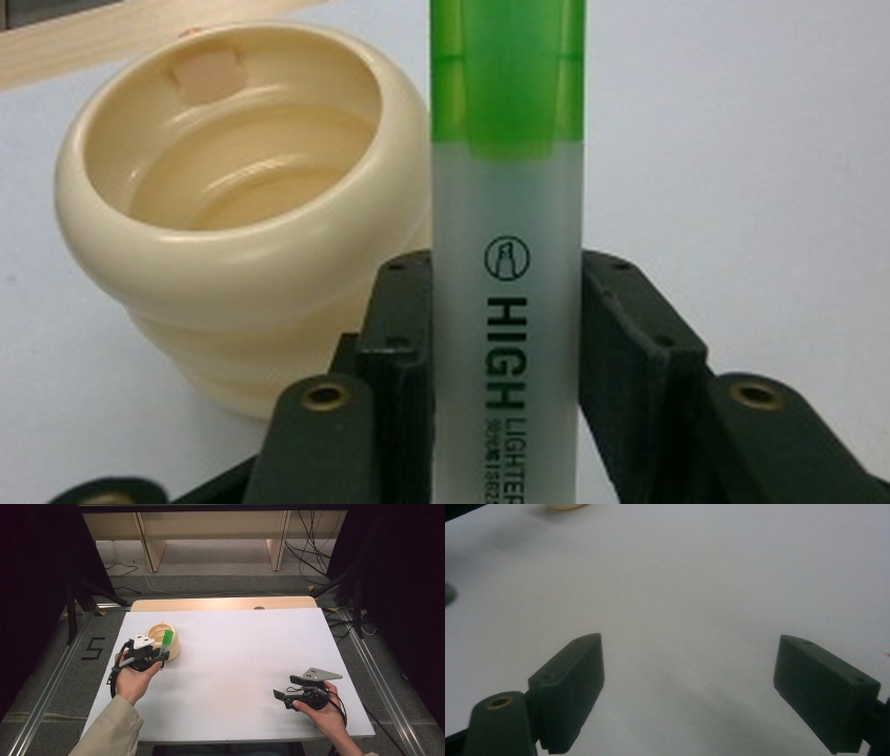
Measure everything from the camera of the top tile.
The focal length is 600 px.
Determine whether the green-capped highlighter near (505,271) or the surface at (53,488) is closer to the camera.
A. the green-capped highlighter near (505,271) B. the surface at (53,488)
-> A
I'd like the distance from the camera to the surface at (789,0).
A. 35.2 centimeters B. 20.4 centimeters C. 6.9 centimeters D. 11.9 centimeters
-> A
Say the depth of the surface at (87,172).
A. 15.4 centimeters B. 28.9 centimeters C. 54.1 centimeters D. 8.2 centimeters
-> A
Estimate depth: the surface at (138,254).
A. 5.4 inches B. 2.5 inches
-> A
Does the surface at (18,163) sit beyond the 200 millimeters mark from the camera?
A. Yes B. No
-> A
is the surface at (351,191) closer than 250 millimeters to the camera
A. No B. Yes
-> B
